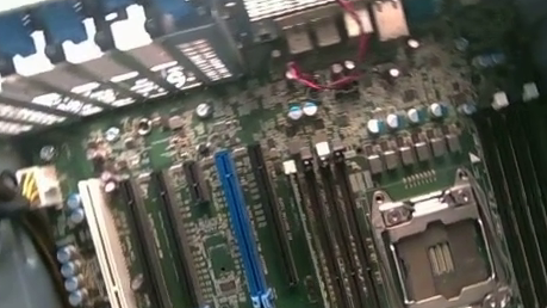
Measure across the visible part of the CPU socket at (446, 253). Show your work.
True size ~ 7.3 cm
Edge pixels: (382, 272), (491, 241)
Apparent size = sqrt((491 - 382)**2 + (272 - 241)**2) = 113 px
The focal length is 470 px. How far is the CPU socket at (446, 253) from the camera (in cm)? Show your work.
Distance from the camera = focal length * true size / apparent size = 470 * 7.3 / 113 = 30.4 cm
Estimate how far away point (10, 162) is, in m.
0.284
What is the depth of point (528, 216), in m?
0.303
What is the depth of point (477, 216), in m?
0.298
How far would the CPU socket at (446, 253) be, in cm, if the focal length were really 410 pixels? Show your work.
Distance from the camera = focal length * true size / apparent size = 410 * 7.3 / 113 = 26.5 cm
